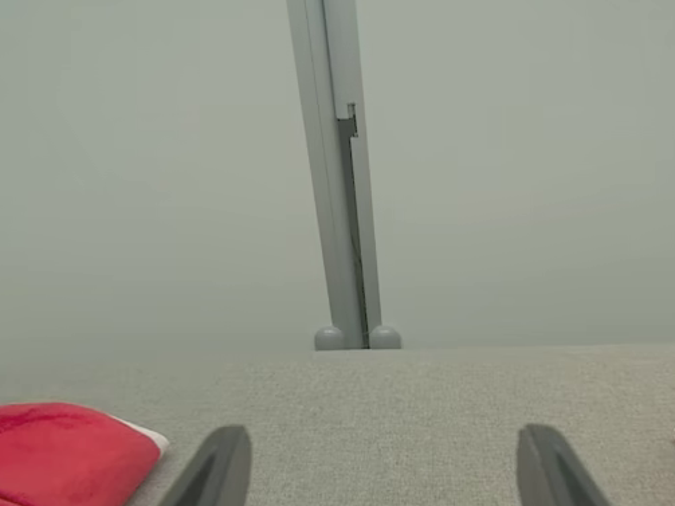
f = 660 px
What is the depth value of the spot at (534, 129) (centimeters)?
roughly 73.9 centimeters
Guess how far the spot at (364, 130) is from the lens. (Unit: centimeters)
roughly 77.4 centimeters
I need to know: is the spot at (517, 392) over 20 centimeters from the camera?
yes
Distance of the spot at (562, 224) from the lens (centimeters)?
roughly 76.4 centimeters
Quick one: depth of the spot at (635, 321) (centimeters)?
roughly 78.4 centimeters
Say how far the spot at (364, 130) is from the spot at (635, 321). (Unit: centimeters)
roughly 39.3 centimeters
